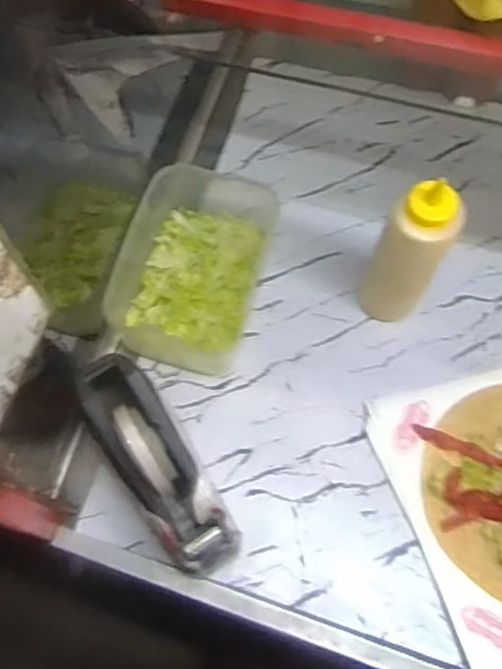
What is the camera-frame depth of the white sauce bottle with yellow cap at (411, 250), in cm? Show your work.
Edges: (449, 183), (370, 316)
Actual size across the line of sight ≈ 14.4 cm
Size in pixels = √((449 - 370)² + (316 - 183)²) = 155 px
Focal length ≈ 650 px
Depth = focal length × actual size / size in pixels = 650 × 14.4 / 155 = 60.4 cm
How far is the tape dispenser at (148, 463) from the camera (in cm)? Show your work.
Edges: (93, 362), (219, 562)
Actual size across the line of sight ≈ 21.7 cm
Size in pixels = √((219 - 93)² + (562 - 362)²) = 236 px
Depth = focal length × actual size / size in pixels = 650 × 21.7 / 236 = 59.8 cm
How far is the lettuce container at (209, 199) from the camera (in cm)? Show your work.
Edges: (216, 171), (154, 360)
Actual size across the line of sight ≈ 21.0 cm
Size in pixels = √((216 - 154)² + (360 - 171)²) = 199 px
Depth = focal length × actual size / size in pixels = 650 × 21.0 / 199 = 68.6 cm
